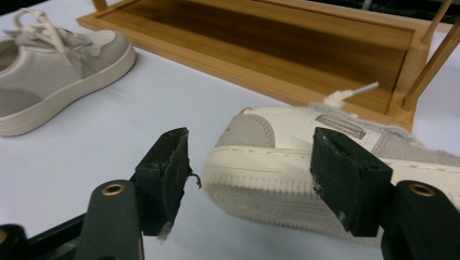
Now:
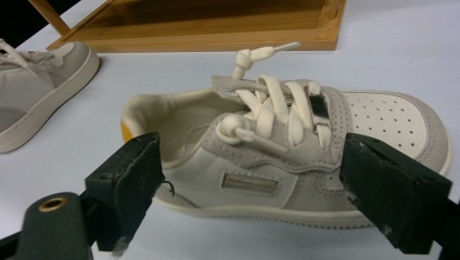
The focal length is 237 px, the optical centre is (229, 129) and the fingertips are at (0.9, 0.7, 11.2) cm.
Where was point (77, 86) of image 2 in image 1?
[105, 81]
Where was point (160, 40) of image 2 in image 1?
[208, 61]
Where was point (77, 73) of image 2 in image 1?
[110, 67]
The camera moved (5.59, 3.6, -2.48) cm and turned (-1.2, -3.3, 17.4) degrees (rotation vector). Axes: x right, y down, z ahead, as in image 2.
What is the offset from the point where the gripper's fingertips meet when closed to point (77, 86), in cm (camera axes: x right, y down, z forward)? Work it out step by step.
Same point in image 1: (105, 81)
Lens distortion: small
Without the rotation = (105, 81) rotated by (1.2, 3.3, -17.4) degrees = (112, 114)
Disparity in x = 112 - 77 = 35 px
Pixels from centre = 112 - 229 = -117 px
Depth = (focal length * move right - pixels from centre * move ahead) / disparity = (237 * 5.59 - (-117) * (-2.48)) / 35 = (1324.83 - 290.16) / 35 = 1034.67 / 35 = 29.6 cm
Right of the camera ≈ -19.2 cm
Down from the camera ≈ -5.5 cm
Offset = (right, down, depth) - fingertips = (-19.2, -5.5, 29.6) - (0.9, 0.7, 11.2) = (-20.1, -6.2, 18.4) cm
Would the fingertips close on that exact spot? no
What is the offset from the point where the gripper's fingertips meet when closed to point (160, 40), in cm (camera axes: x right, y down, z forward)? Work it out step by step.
Same point in image 1: (208, 61)
Lens distortion: small
Without the rotation = (208, 61) rotated by (1.2, 3.3, -17.4) degrees = (201, 63)
Disparity in x = 201 - 160 = 41 px
Pixels from centre = 201 - 229 = -28 px
Depth = (focal length * move right - pixels from centre * move ahead) / disparity = (237 * 5.59 - (-28) * (-2.48)) / 41 = (1324.83 - 69.44) / 41 = 1255.39 / 41 = 30.6 cm
Right of the camera ≈ -9.0 cm
Down from the camera ≈ -11.6 cm
Offset = (right, down, depth) - fingertips = (-9.0, -11.6, 30.6) - (0.9, 0.7, 11.2) = (-9.9, -12.3, 19.4) cm
Would the fingertips close on that exact spot? no
